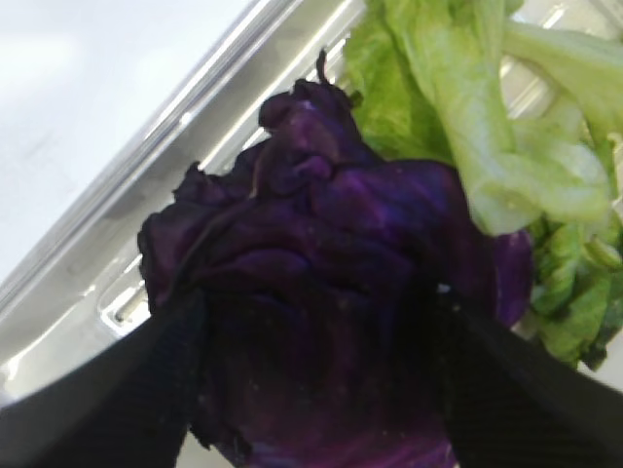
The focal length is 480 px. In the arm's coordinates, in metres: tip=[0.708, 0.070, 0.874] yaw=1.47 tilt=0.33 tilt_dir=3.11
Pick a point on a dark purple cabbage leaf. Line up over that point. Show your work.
Dark purple cabbage leaf: pixel (321, 244)
Spot straight below the gripper: (316, 321)
Error right in the image ~ 0.002 m
Error up in the image ~ 0.021 m
Image right, in the arm's axes = (cos(yaw), sin(yaw)) = (cos(1.47), sin(1.47)) = (0.101, 0.995)
Image up, in the arm's axes = (-sin(yaw), cos(yaw)) = (-0.995, 0.101)
Move = error right * image right + error up * image up = 0.002 * (0.101, 0.995) + 0.021 * (-0.995, 0.101) = (-0.021, 0.004) m
Target = tip + move = (0.708, 0.070) + (-0.021, 0.004) = (0.687, 0.074) m
Length of the move = sqrt((-0.021)**2 + 0.004**2) = 0.021 m
Lined up before moving (within 0.02 m)? 0.021 >= 0.02, so no
